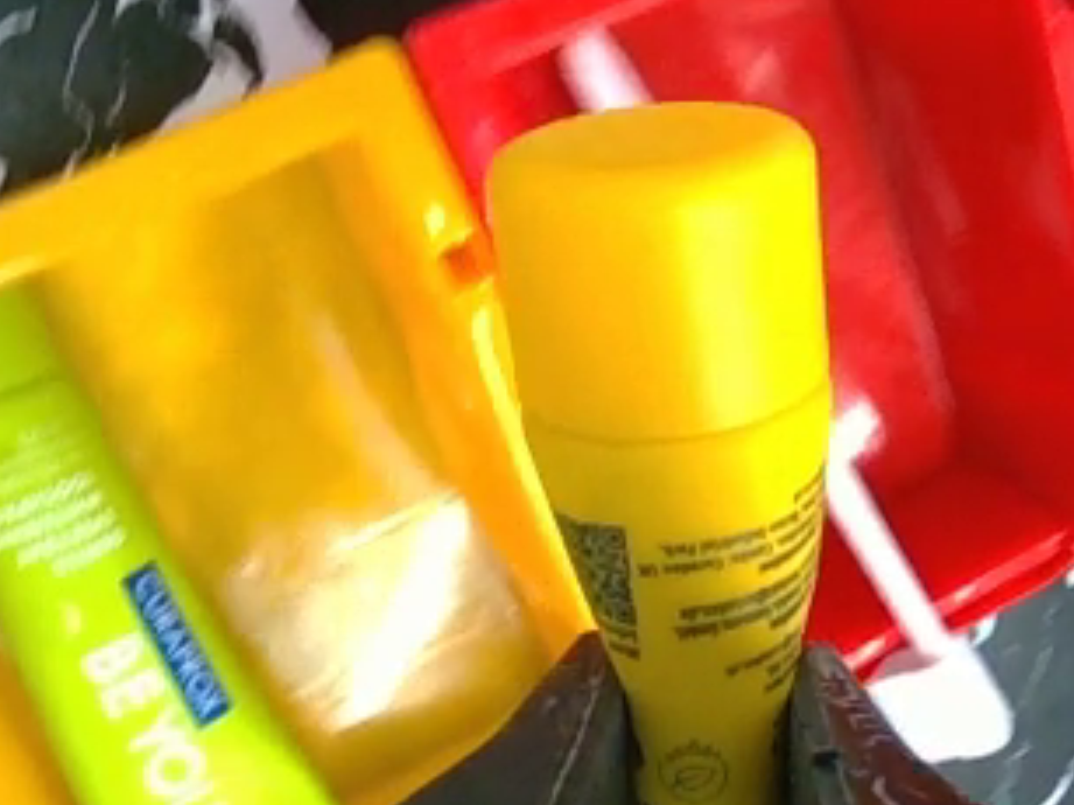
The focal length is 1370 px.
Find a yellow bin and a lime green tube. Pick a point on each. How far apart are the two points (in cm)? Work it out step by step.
Yellow bin: at (264, 281), depth ≈ 26.7 cm
Lime green tube: at (194, 782), depth ≈ 25.3 cm
Difference in the image plane ≈ 9.6 cm
Depth difference = 26.7 - 25.3 = 1.4 cm
Straight-line distance = √(difference in the image plane² + depth difference²) = √(9.6² + 1.4²) = 9.7 cm
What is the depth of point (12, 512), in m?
0.234
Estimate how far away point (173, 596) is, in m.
0.250
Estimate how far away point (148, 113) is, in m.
0.259
